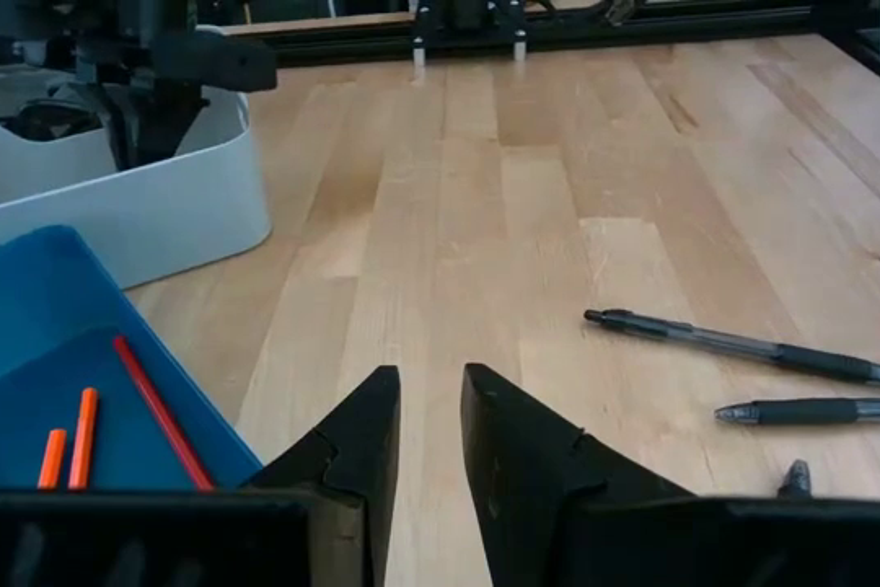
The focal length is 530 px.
Moving straight along its axis, the tool tip reaches the level of the orange pencil at (88, 408) after 13.3 centimeters.
Moving straight along its axis, the tool tip reaches the level of the white bin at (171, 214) after 21.9 centimeters.
Moving straight along its axis, the tool tip reaches the level of the pen at (833, 366) after 12.1 centimeters.
